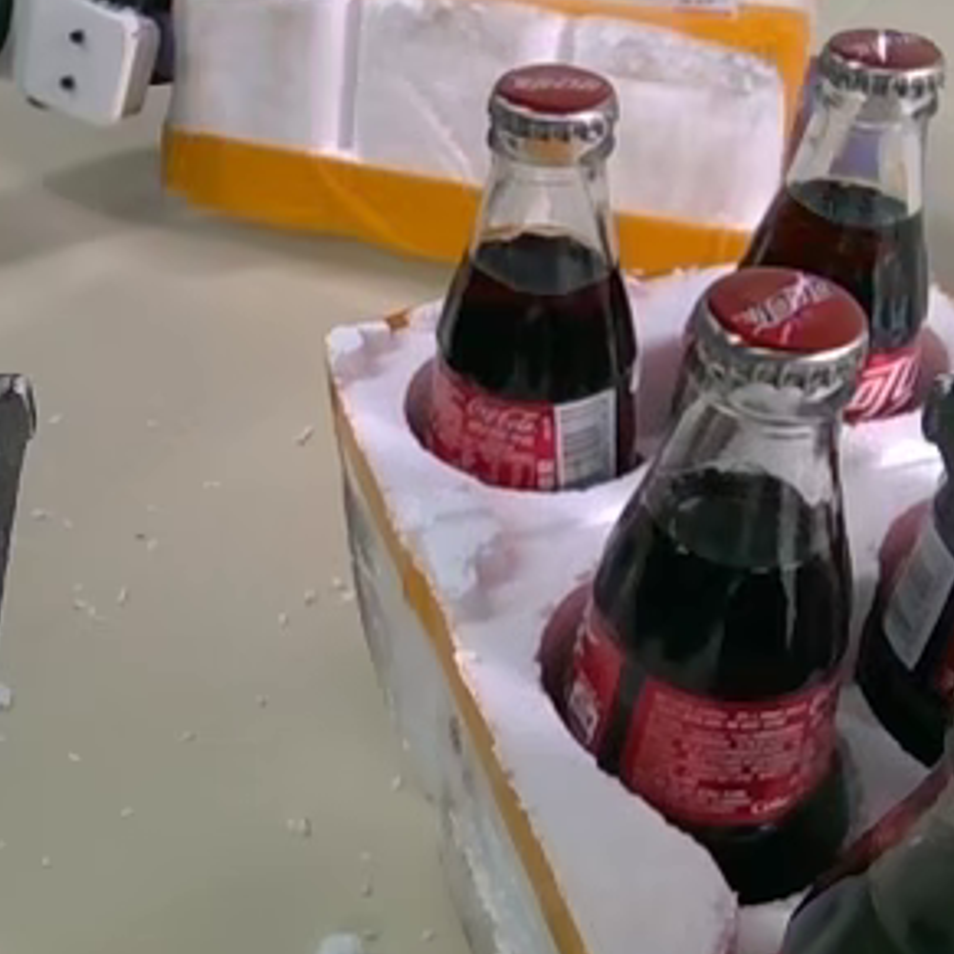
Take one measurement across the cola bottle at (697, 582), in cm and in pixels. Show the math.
Actual size ≈ 4.4 cm
Endpoints: (594, 579), (849, 588)
Size in the image = √((849 − 594)² + (588 − 579)²) = 255 px
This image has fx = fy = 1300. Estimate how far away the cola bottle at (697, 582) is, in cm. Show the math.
Depth = focal length × actual size / size in the image = 1300 × 4.4 / 255 = 22.4 cm
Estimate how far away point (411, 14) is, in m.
0.503
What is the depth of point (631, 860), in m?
0.217
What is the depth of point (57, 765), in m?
0.356
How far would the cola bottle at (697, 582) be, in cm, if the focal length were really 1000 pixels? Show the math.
Depth = focal length × actual size / size in the image = 1000 × 4.4 / 255 = 17.3 cm
